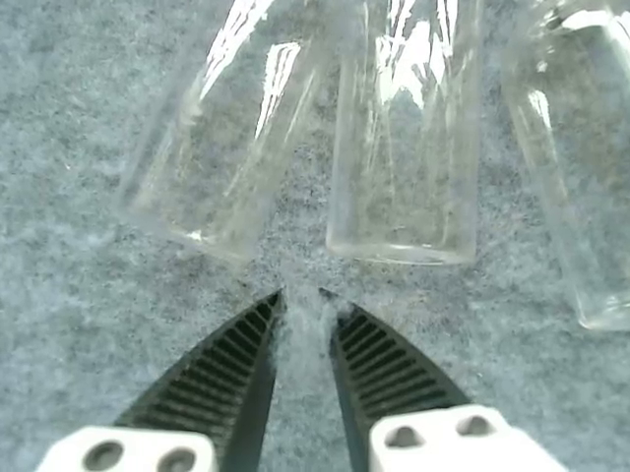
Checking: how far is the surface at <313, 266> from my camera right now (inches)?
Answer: Around 5.8 in.
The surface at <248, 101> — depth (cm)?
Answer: I'd say 15.5 cm.
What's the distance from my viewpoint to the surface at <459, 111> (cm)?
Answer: Depth: 15.1 cm.
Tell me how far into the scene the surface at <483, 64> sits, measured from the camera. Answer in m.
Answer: The depth is 0.152 m.
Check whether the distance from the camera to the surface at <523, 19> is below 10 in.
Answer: yes
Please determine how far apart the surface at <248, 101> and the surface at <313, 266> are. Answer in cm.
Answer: Just about 6.2 cm.
